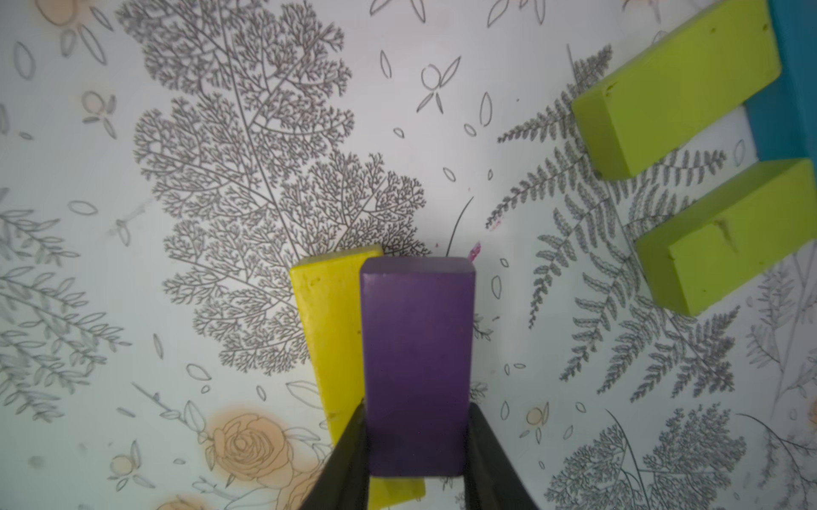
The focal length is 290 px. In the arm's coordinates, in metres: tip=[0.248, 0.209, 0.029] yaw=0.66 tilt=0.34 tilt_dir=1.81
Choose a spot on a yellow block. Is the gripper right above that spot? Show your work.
Yellow block: pixel (329, 318)
Spot straight below the gripper: (414, 420)
Gap right in the picture: about -0.026 m
Gap up in the picture: about 0.033 m
Picture right, in the arm's axes = (cos(yaw), sin(yaw)) = (cos(0.66), sin(0.66)) = (0.790, 0.613)
Picture up, in the arm's axes = (-sin(yaw), cos(yaw)) = (-0.613, 0.790)
Move = gap right * picture right + gap up * picture up = -0.026 * (0.790, 0.613) + 0.033 * (-0.613, 0.790) = (-0.041, 0.010) m
Target = tip + move = (0.248, 0.209) + (-0.041, 0.010) = (0.207, 0.219) m
Length of the move = sqrt((-0.041)^2 + 0.010^2) = 0.042 m
Lined up (within 0.02 m)? 0.042 >= 0.02, so no
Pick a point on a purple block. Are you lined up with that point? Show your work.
Purple block: pixel (418, 366)
Spot straight below the gripper: (414, 420)
Gap right in the picture: about 0.000 m
Gap up in the picture: about 0.026 m
Picture right, in the arm's axes = (cos(yaw), sin(yaw)) = (cos(0.66), sin(0.66)) = (0.790, 0.613)
Picture up, in the arm's axes = (-sin(yaw), cos(yaw)) = (-0.613, 0.790)
Move = gap right * picture right + gap up * picture up = 0.000 * (0.790, 0.613) + 0.026 * (-0.613, 0.790) = (-0.016, 0.021) m
Target = tip + move = (0.248, 0.209) + (-0.016, 0.021) = (0.232, 0.230) m
Length of the move = sqrt((-0.016)^2 + 0.021^2) = 0.026 m
Lined up (within 0.02 m)? 0.026 >= 0.02, so no
